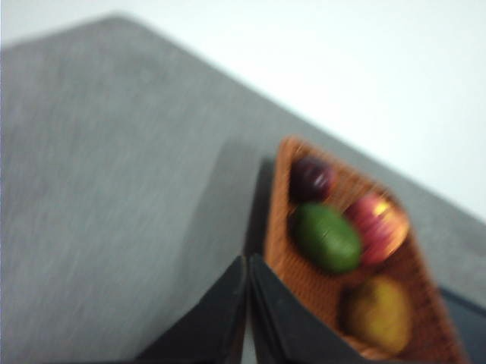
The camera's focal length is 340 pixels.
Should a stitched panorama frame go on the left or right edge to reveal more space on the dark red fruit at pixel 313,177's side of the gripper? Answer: right
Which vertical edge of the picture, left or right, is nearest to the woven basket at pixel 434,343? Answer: right
